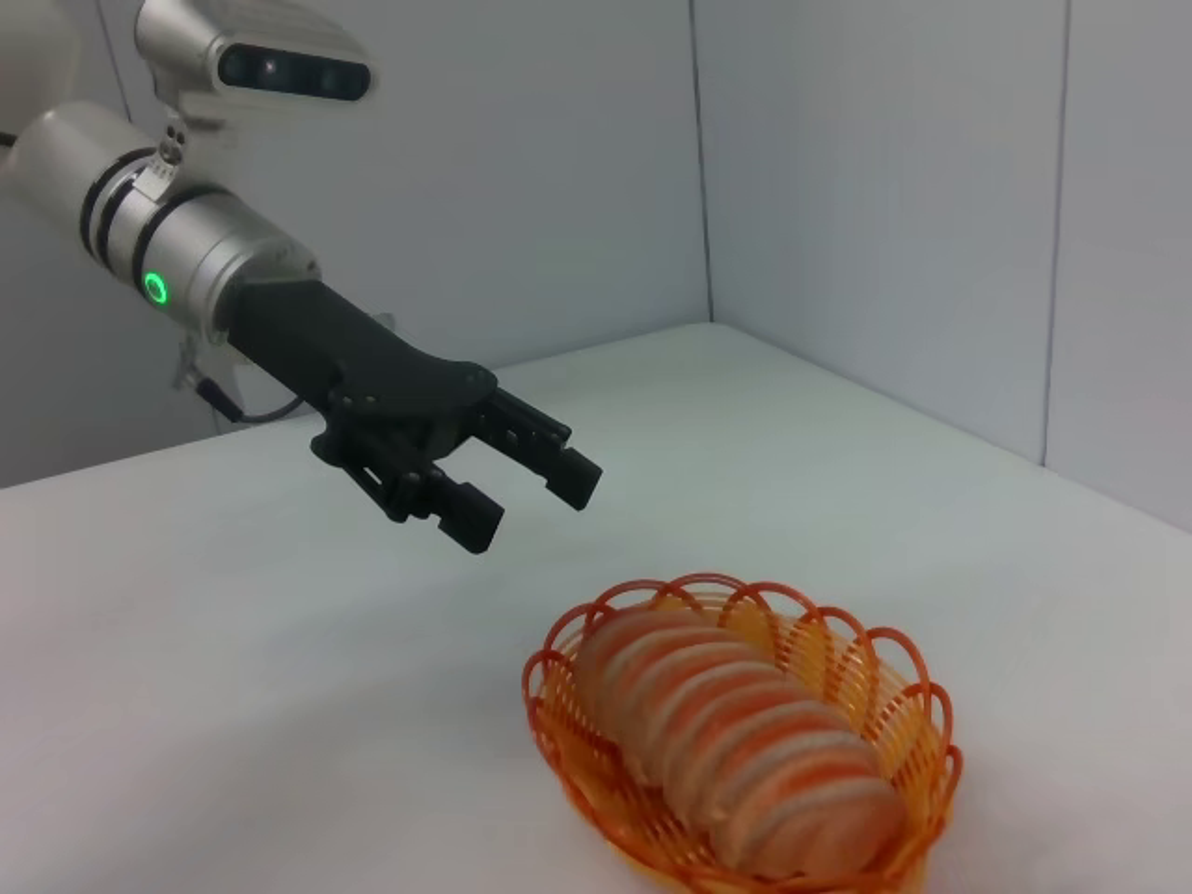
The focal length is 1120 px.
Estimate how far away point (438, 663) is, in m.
0.52
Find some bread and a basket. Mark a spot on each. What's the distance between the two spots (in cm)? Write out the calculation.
Bread: at (758, 768), depth: about 34.4 cm
Basket: at (839, 665), depth: about 41.9 cm
Offset across the image: about 4.3 cm
Depth offset = 41.9 - 34.4 = 7.5 cm
Total distance = sqrt(offset across the image^2 + depth offset^2) = sqrt(4.3^2 + 7.5^2) = 8.6 cm
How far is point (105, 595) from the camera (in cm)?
61.7
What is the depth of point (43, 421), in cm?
87.7
